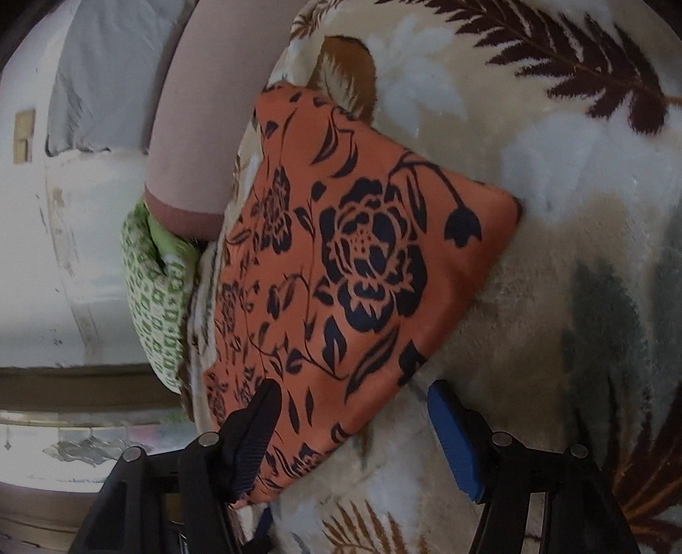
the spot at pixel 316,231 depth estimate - 6in
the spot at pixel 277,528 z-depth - 10in
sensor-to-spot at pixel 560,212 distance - 3in
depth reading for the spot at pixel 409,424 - 5in
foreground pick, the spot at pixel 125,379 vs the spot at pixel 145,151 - The spot at pixel 145,151
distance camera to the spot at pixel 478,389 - 4in
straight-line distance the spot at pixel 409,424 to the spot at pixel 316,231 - 5in
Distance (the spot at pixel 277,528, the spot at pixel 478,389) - 14in
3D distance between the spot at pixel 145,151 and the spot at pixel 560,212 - 30in
